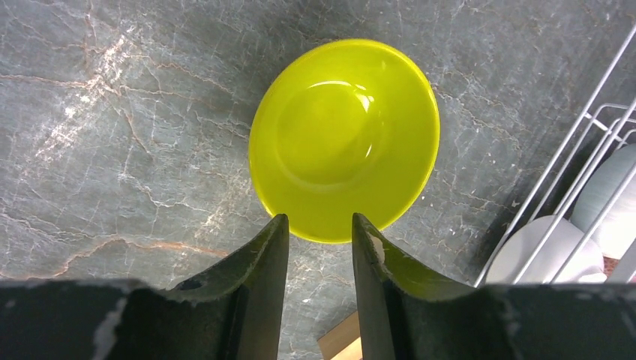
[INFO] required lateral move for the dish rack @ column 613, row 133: right
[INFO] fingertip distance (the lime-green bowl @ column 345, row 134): 8.8 cm
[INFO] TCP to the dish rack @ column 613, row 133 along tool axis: 14.4 cm
